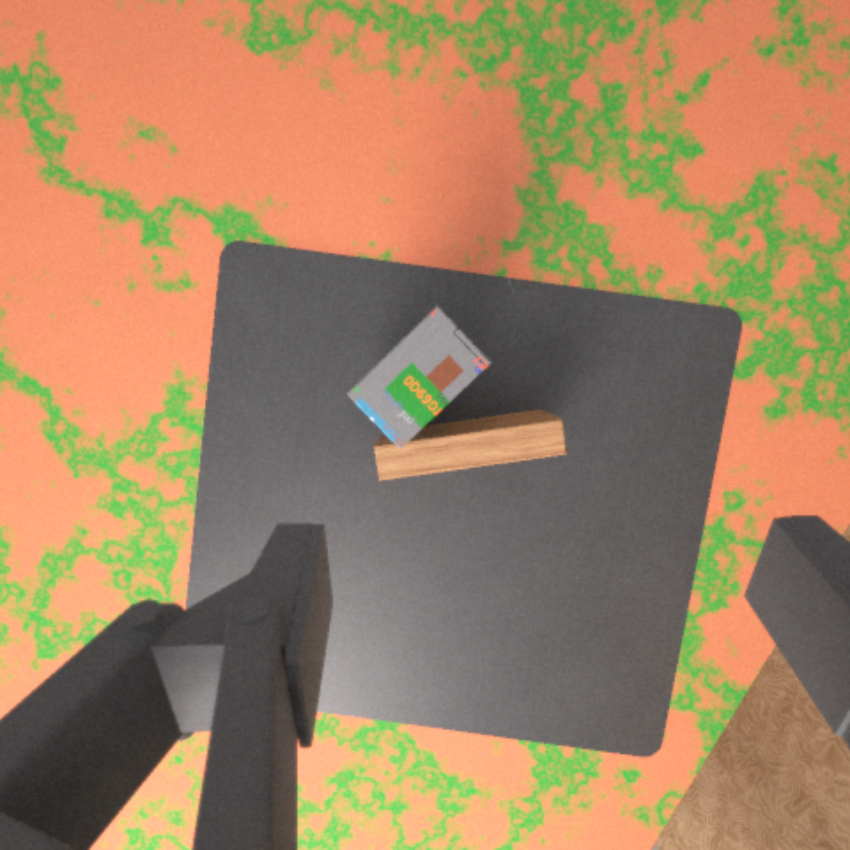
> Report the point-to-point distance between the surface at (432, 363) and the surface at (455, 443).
0.080 meters
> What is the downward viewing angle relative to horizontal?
84 deg
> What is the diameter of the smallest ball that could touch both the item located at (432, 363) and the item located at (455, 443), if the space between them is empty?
0.004 meters
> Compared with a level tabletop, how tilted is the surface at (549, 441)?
0 deg
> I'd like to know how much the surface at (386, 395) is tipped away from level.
0 deg
